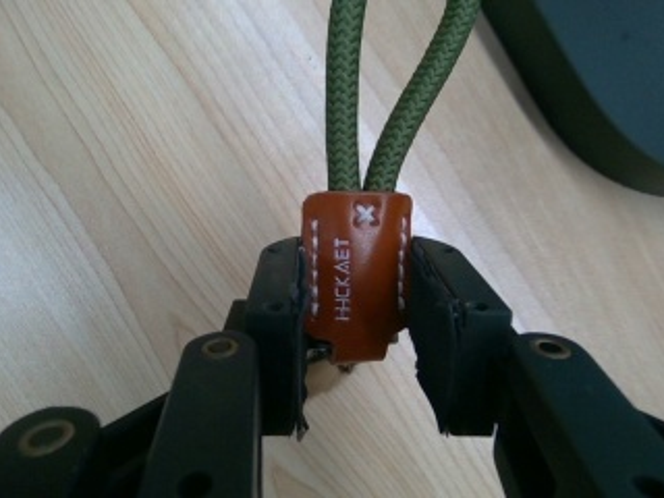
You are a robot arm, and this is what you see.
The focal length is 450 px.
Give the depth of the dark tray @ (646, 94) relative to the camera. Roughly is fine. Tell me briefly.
Maybe 20 centimeters.
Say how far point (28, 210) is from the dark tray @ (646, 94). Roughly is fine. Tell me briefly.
approx 27 centimeters
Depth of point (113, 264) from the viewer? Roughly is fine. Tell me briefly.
18 centimeters from the camera.
